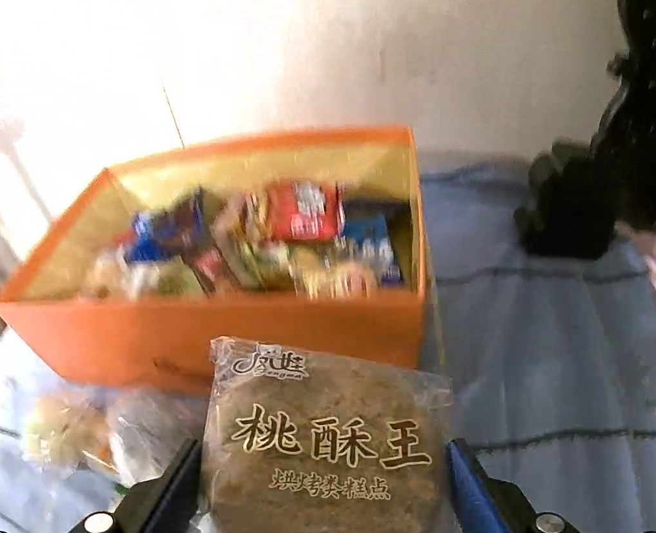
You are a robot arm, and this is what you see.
Judging by eye, the surface at (618, 245) is 346 millimetres from the camera.
From the lens, the surface at (167, 17) is about 303 millimetres away.
The camera is separated from the surface at (70, 91) by 360 millimetres.
